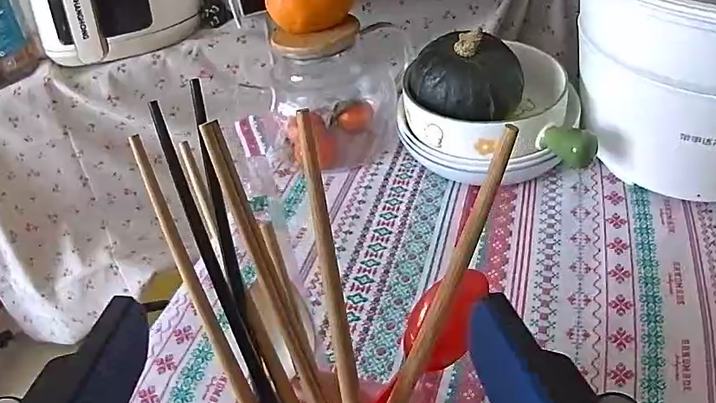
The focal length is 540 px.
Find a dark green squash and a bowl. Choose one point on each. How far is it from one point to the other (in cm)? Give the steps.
Dark green squash: at (463, 75), depth ≈ 42.1 cm
Bowl: at (473, 142), depth ≈ 41.2 cm
Gap across the image ≈ 5.5 cm
Depth gap = 42.1 - 41.2 = 0.9 cm
Distance = sqrt(gap across the image^2 + depth gap^2) = sqrt(5.5^2 + 0.9^2) = 5.6 cm
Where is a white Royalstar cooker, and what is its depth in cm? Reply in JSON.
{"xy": [694, 40], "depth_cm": 29.0}
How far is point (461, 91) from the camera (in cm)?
42.0
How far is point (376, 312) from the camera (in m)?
0.370
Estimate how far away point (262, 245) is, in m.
0.200
